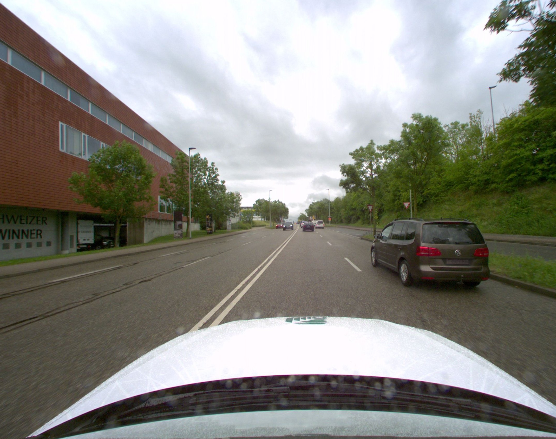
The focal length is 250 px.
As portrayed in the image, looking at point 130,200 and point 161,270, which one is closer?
point 161,270

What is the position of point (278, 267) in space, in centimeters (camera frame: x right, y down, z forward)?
(5, 164, 867)

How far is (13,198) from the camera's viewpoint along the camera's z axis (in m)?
19.8

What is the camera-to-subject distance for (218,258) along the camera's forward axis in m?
12.4

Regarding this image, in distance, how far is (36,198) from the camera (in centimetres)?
2150

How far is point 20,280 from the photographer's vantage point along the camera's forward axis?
9.37 meters

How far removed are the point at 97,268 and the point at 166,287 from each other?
22.0 ft

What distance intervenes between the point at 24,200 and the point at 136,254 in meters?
11.0

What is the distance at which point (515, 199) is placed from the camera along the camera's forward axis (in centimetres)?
1617

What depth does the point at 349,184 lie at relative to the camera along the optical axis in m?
21.4

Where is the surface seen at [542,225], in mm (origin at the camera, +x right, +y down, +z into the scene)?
(15715, 373, 13452)

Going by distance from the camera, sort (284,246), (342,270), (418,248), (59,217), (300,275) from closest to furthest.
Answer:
(418,248), (300,275), (342,270), (284,246), (59,217)

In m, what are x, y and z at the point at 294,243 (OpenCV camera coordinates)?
(1.33, 1.73, 18.41)

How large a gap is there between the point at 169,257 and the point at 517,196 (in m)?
23.0

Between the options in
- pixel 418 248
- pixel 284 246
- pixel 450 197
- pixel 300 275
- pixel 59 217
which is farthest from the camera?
pixel 59 217

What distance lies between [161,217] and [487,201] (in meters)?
42.5

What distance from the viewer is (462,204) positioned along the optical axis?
871 inches

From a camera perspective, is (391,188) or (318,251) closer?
(318,251)

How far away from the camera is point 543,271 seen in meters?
5.21

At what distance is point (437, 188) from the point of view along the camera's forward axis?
84.6ft

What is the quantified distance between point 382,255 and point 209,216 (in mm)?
34002

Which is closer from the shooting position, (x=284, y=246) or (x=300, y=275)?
(x=300, y=275)

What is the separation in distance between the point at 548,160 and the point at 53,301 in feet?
78.3
